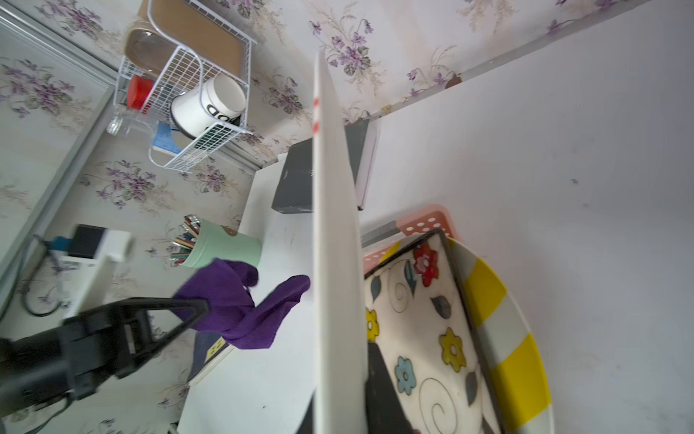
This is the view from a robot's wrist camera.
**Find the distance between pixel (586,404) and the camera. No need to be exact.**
About 216 mm.

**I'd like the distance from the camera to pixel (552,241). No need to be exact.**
About 270 mm.

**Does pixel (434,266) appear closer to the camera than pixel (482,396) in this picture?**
No.

